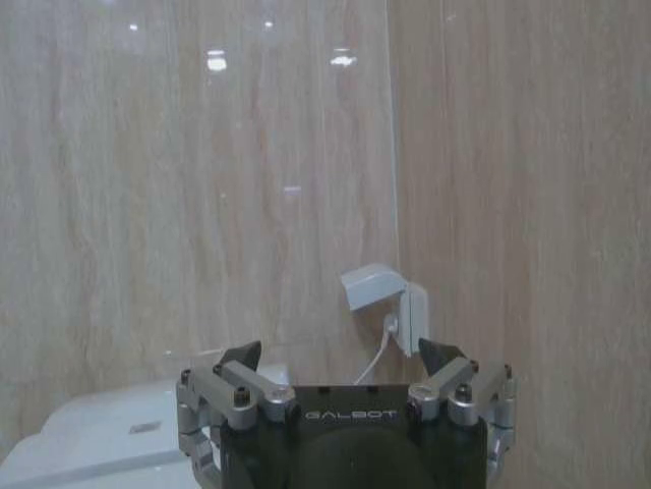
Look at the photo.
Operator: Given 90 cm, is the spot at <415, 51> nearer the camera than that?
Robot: Yep.
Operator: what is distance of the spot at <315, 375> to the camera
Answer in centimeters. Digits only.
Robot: 70.2
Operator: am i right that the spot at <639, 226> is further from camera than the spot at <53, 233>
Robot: Nope.
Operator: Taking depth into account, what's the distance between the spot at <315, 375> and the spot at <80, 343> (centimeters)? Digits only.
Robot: 47.7
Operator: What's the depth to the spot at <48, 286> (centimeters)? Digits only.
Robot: 64.1
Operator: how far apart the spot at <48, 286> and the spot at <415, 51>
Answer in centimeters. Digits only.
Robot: 78.4
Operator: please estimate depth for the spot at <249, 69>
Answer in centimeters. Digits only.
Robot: 67.1
